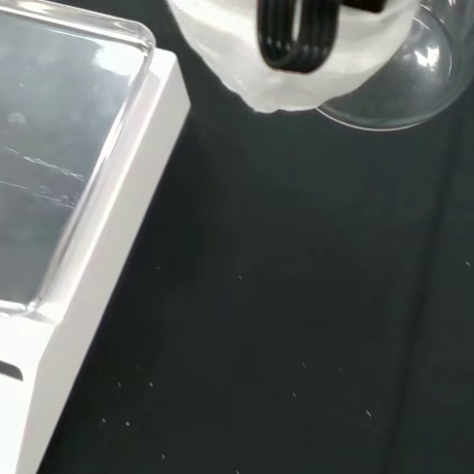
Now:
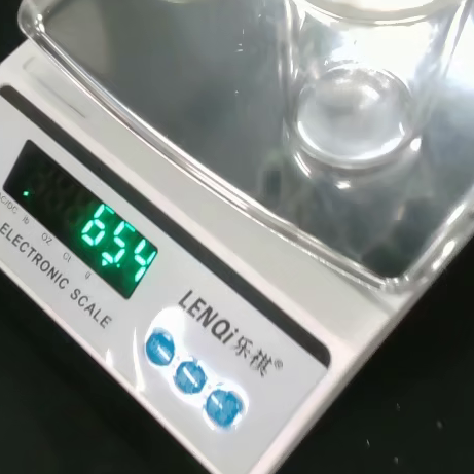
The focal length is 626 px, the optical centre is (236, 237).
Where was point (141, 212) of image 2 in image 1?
out of view
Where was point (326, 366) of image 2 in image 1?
[21, 379]
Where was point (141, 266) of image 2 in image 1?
out of view
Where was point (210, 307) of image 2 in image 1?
out of view
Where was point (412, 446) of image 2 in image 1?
[136, 409]
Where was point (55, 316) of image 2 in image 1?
out of view
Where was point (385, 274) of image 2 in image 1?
[26, 300]
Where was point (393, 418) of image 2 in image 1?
[118, 395]
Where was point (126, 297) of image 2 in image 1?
out of view
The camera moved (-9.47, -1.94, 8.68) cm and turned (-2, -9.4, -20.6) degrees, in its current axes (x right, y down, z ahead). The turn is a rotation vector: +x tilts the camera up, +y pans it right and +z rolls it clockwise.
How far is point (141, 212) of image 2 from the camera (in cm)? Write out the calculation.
In image 1: out of view, so can't triangulate
Estimated depth ~ 24.0 cm
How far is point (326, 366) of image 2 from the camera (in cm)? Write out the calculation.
In image 1: (21, 379)
Lens distortion: small
Without the rotation = (21, 379) rotated by (2, 9.4, 20.6) degrees = (99, 288)
Shift in x = 99 - 326 = -227 px
Pixels from centre = 99 - 236 = -137 px
Depth = (focal length * move right - pixels from centre * move ahead) / shift = (626 * (-9.47) - (-137) * 8.68) / (-227) = (-5928.22 - (-1189.16)) / (-227) = -4739.06 / (-227) = 20.9 cm
